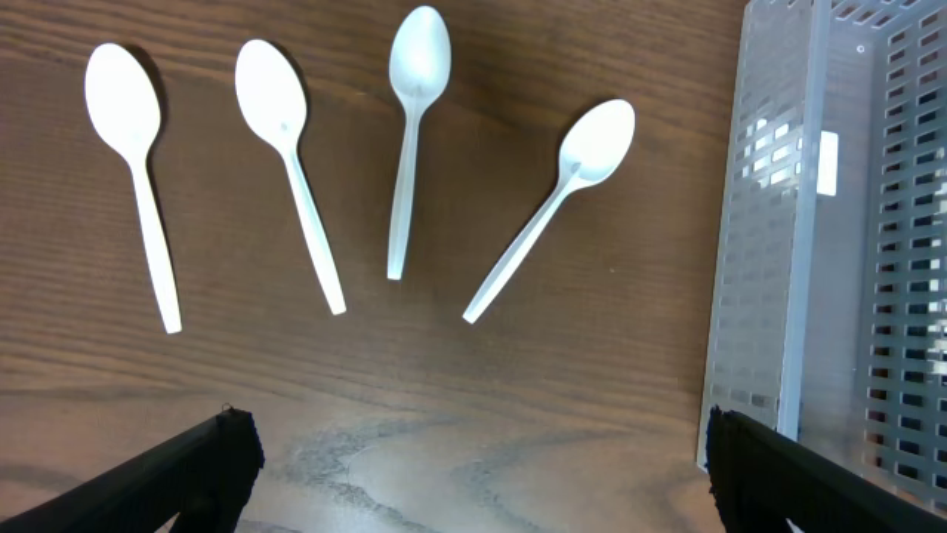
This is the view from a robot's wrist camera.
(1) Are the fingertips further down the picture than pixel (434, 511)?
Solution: no
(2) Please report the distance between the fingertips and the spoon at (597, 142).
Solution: approximately 9.8 in
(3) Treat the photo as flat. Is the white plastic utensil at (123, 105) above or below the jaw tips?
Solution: above
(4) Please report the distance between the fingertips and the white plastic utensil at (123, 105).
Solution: approximately 12.0 in
